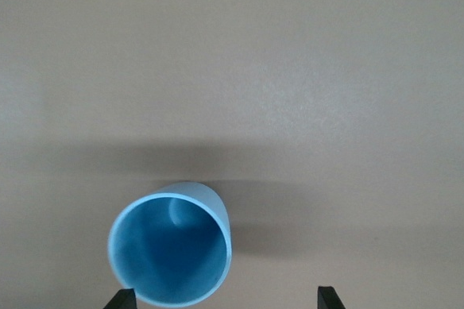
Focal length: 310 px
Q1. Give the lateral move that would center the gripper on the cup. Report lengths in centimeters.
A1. left by 6.0 cm

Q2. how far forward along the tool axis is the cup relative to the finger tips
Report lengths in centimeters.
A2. 12.3 cm

